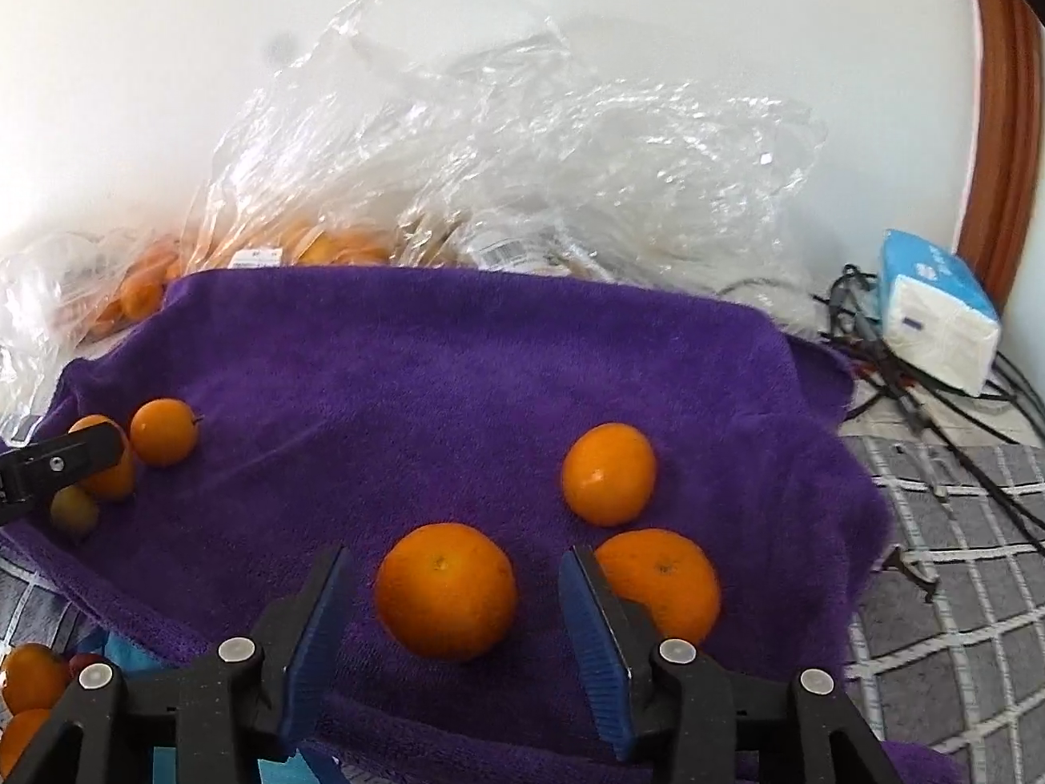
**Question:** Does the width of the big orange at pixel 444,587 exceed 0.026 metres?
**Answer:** yep

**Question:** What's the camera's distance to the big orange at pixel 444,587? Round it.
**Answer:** about 12 centimetres

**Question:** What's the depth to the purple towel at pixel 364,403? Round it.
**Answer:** about 22 centimetres

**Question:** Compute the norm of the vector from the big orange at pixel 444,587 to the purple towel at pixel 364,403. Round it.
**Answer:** about 12 centimetres

